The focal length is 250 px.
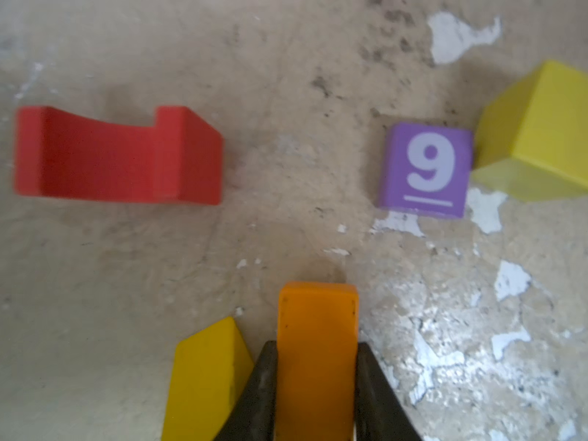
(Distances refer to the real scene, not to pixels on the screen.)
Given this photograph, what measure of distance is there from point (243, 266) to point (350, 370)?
0.189 feet

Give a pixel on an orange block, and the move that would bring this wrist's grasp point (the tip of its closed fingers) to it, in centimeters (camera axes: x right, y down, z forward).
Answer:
(315, 312), offset (0.0, -2.0, -0.8)

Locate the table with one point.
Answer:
(78, 286)

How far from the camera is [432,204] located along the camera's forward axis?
85 millimetres

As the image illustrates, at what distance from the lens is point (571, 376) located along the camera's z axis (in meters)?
0.09

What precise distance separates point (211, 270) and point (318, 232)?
0.05 meters

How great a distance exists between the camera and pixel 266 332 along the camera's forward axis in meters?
0.11

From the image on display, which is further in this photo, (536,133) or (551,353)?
(551,353)

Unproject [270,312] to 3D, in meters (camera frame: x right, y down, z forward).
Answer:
(-0.010, 0.037, 0.109)

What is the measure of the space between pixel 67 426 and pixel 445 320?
6.83 inches

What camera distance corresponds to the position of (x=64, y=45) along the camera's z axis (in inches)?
4.99

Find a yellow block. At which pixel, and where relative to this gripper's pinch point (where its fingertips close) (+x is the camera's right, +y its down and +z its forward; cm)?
(209,374), offset (-4.0, 0.5, 0.5)

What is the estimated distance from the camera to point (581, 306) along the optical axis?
0.09 meters

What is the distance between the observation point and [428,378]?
0.10 metres

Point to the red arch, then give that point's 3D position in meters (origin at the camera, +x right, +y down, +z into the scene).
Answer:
(117,156), at (-0.069, -0.024, 0.104)

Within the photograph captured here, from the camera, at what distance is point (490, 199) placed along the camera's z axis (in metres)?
0.10

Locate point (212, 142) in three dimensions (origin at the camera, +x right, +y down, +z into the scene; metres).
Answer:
(-0.033, -0.030, 0.104)

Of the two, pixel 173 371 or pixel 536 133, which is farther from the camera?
pixel 173 371

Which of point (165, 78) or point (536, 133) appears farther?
point (165, 78)

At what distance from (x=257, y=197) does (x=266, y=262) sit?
2.7cm

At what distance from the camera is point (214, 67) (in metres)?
0.12
